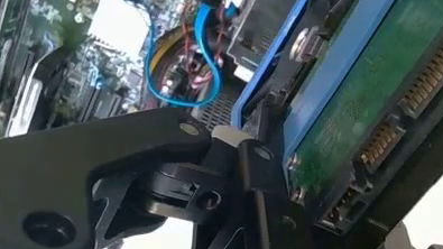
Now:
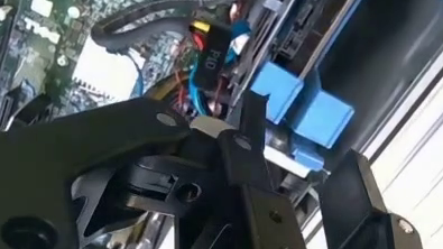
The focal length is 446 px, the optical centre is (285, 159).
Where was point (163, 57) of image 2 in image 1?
[170, 15]
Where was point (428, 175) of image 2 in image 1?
hidden
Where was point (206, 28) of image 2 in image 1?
out of view
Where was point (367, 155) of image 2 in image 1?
hidden
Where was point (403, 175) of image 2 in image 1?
hidden
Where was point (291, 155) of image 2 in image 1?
hidden
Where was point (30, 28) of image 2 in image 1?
out of view
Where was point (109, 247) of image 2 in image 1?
hidden
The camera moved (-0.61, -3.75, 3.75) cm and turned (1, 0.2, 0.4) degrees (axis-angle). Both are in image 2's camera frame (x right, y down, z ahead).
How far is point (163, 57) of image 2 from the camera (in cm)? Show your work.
Same point in image 1: (170, 15)
Lens distortion: small
With the camera's turn undone = (170, 15) rotated by (-1, -0.2, -0.4) degrees = (168, 24)
Disparity in y = 24 - 57 = -33 px
Pixels from centre = 24 - 159 = -135 px
Depth = (focal length * move down - pixels from centre * move ahead) / disparity = (446 * (-3.75) - (-135) * 3.75) / (-33) = (-1672.5 - (-506.25)) / (-33) = -1166.25 / (-33) = 35.3 cm
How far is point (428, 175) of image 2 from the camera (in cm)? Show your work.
Same point in image 1: hidden, so can't triangulate
Depth by eye ≈ 42.6 cm
